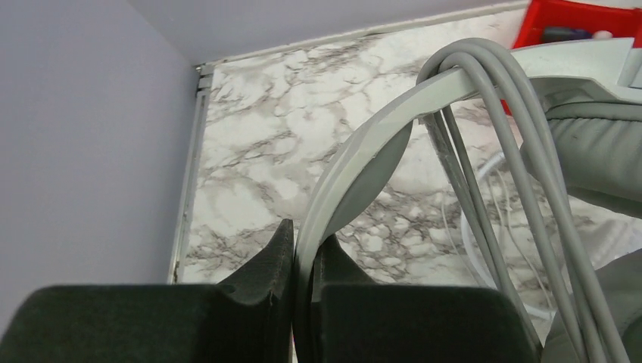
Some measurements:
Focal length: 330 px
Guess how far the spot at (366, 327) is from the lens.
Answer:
Depth: 3 cm.
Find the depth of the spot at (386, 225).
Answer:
44 cm or so.
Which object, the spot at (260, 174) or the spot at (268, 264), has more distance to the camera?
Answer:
I think the spot at (260, 174).
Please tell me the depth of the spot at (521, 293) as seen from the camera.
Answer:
Somewhere near 37 cm.
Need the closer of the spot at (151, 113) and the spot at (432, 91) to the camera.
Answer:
The spot at (432, 91) is in front.
